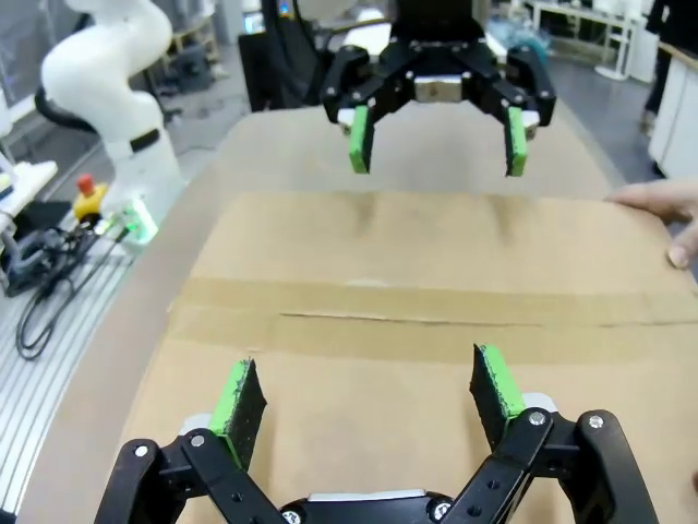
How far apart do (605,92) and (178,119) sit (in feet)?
13.38

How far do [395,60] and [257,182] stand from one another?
1.044 ft

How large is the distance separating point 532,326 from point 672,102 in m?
2.81

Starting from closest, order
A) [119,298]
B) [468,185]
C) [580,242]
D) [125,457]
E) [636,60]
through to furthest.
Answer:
[125,457]
[580,242]
[119,298]
[468,185]
[636,60]

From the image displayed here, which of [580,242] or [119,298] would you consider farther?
[119,298]

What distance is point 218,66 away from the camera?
12.260 feet

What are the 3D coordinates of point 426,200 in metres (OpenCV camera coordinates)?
(0.057, -0.052, 0.284)

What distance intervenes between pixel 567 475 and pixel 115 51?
2.048 feet

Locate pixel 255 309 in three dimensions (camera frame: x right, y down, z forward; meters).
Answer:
(-0.052, 0.021, 0.219)

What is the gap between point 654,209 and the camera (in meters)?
0.25

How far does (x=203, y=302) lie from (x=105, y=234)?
53.3cm

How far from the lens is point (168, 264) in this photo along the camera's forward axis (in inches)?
16.17

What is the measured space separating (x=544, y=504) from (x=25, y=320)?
2.532 ft

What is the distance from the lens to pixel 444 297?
0.22 m

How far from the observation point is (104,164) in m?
2.53

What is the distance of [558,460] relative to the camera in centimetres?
8.6

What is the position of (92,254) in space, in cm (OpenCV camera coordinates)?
(-47.4, -3.2, 63.1)

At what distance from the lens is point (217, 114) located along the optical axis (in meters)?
2.81

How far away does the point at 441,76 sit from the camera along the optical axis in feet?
0.74

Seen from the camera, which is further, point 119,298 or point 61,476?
point 119,298

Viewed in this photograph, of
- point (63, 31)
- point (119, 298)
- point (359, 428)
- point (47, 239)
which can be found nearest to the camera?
point (359, 428)

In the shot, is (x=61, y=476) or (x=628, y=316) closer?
(x=628, y=316)

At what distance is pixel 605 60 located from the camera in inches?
142.11
